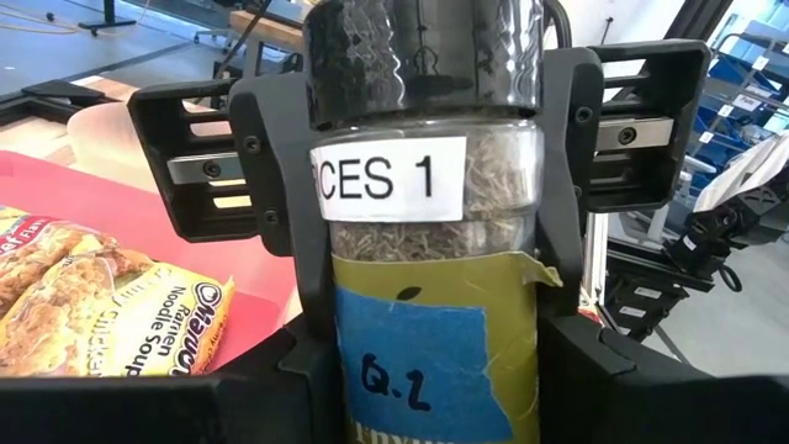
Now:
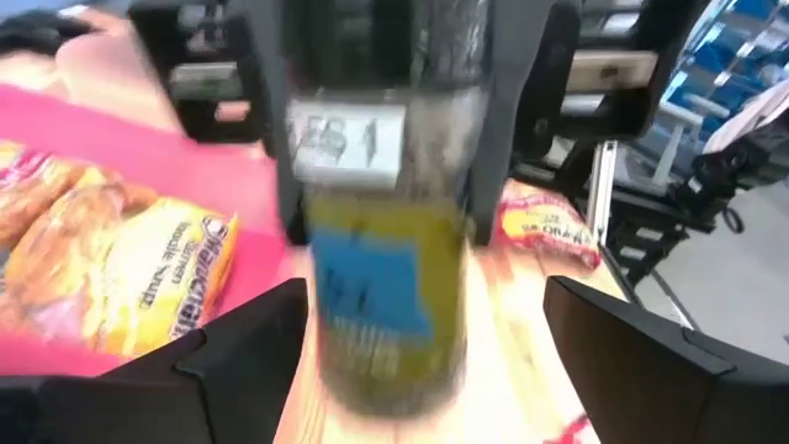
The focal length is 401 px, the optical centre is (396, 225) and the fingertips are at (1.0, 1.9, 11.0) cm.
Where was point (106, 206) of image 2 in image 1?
[99, 274]
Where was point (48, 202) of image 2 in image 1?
[42, 270]
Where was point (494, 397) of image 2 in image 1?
out of view
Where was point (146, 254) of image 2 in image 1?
[135, 324]
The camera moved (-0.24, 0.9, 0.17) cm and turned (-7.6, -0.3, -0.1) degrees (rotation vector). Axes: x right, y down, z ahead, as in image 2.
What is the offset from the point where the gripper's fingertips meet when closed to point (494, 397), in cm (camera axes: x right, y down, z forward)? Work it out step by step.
In image 1: out of view, so can't triangulate
Depth ≈ 29.2 cm
Right of the camera = (x − centre x) × depth ÷ focal length = (494 − 396) × 29.2 ÷ 401 = 7.1 cm
Down from the camera = (y − centre y) × depth ÷ focal length = (397 − 225) × 29.2 ÷ 401 = 12.5 cm
From the fingertips = (right, down, depth) − fingertips = (7.1, 12.5, 29.2) − (1.0, 1.9, 11.0) = (6.1, 10.6, 18.2) cm
Between the fingers? no
